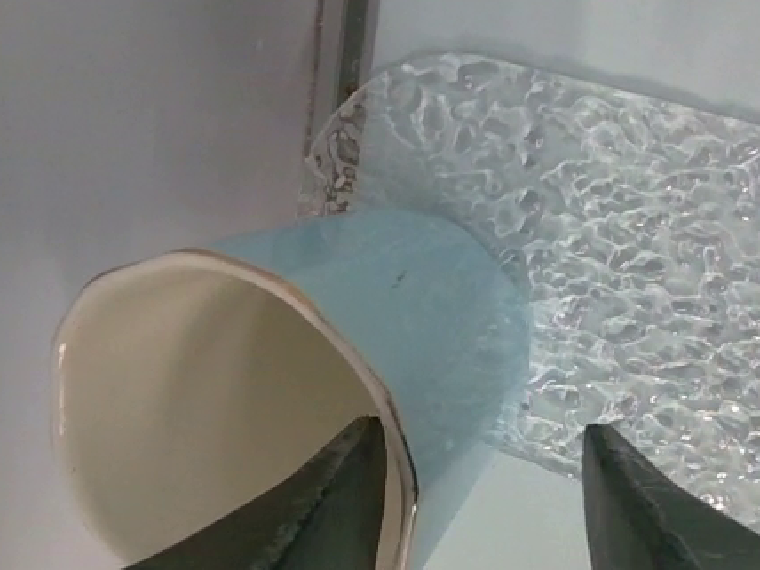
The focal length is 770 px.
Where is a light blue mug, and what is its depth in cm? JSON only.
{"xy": [341, 316], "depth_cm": 12.9}
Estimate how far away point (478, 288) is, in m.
0.197
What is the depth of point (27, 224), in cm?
18.7
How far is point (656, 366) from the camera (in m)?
0.230
